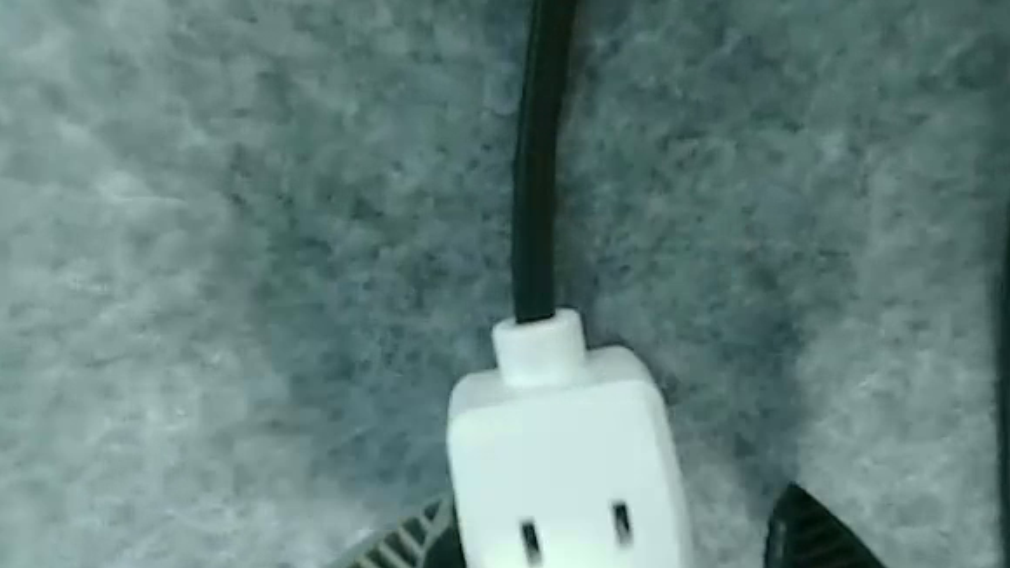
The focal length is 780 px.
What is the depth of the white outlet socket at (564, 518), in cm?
10.0
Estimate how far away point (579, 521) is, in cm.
10.0
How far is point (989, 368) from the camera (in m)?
0.12
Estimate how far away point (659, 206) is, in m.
0.10
